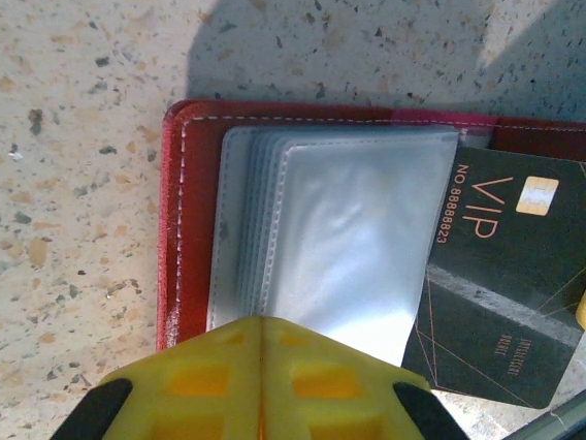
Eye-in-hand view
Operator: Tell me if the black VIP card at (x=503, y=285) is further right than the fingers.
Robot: Yes
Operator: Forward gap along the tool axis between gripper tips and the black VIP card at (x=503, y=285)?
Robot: 2.6 cm
